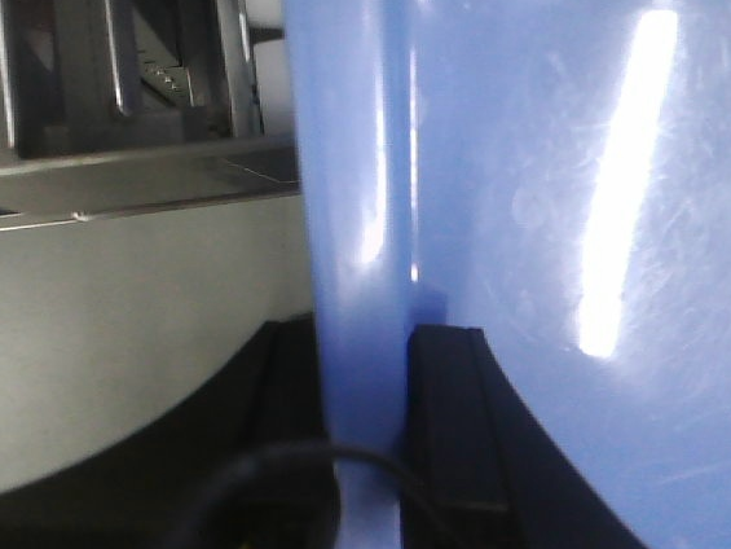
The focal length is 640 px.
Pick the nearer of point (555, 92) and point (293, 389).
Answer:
point (293, 389)
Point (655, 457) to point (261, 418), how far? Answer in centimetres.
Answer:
10.6
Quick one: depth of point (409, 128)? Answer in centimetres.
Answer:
12.3
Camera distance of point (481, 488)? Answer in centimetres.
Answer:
7.2
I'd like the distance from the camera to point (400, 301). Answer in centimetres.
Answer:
9.9
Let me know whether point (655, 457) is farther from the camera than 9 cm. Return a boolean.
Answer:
true
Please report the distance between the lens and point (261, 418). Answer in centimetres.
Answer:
8.2
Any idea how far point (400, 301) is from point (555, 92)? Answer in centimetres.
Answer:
5.4
